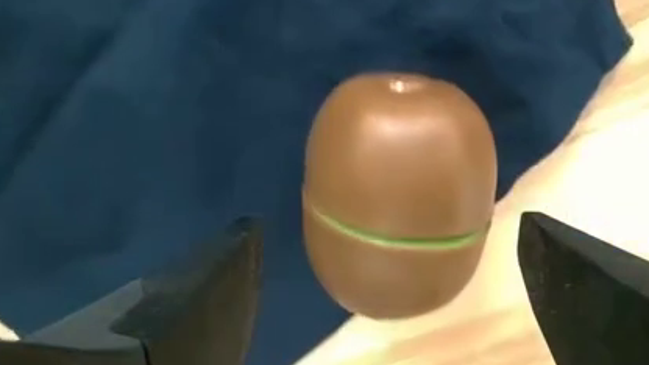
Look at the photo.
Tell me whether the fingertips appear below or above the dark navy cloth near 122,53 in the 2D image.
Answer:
Below.
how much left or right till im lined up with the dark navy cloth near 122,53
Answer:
Left: 7.5 cm.
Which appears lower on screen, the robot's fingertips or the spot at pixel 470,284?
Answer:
The spot at pixel 470,284.
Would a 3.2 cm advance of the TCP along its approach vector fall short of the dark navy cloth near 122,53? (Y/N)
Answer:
Y.
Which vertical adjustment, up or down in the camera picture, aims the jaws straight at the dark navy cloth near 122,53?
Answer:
Up.
